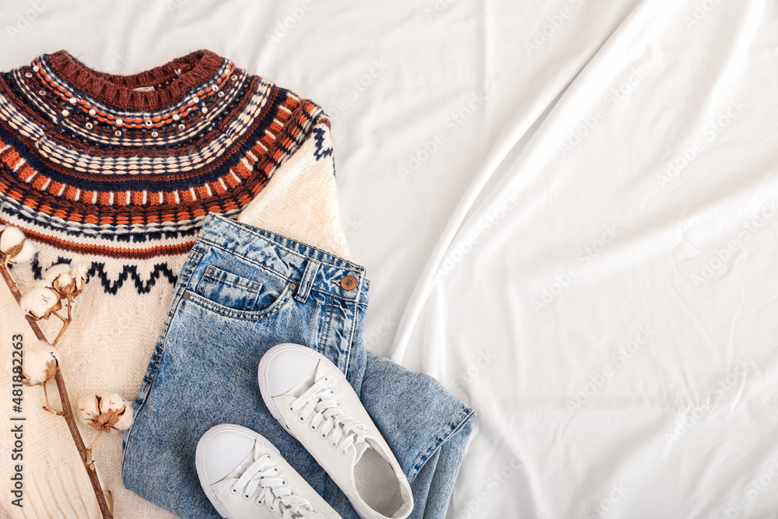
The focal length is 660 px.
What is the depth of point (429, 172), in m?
0.874
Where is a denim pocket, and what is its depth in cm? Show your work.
Location: (238, 288)
Edge pixels: (192, 280), (291, 297)
Size in pixels = √((291 - 192)² + (297 - 280)²) = 100 px
Actual size ≈ 11.7 cm
Depth = focal length × actual size / size in pixels = 660 × 11.7 / 100 = 77.2 cm
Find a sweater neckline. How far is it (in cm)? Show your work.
Location: (138, 83)
Edge pixels: (36, 71), (212, 77)
Size in pixels = √((212 - 36)² + (77 - 71)²) = 176 px
Actual size ≈ 22.4 cm
Depth = focal length × actual size / size in pixels = 660 × 22.4 / 176 = 84.0 cm
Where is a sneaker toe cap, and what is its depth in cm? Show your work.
Location: (288, 368)
Edge pixels: (265, 387), (310, 349)
Size in pixels = √((310 - 265)² + (387 - 349)²) = 59 px
Actual size ≈ 6.7 cm
Depth = focal length × actual size / size in pixels = 660 × 6.7 / 59 = 74.9 cm
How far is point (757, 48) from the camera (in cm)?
87.1
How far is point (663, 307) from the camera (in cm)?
81.2
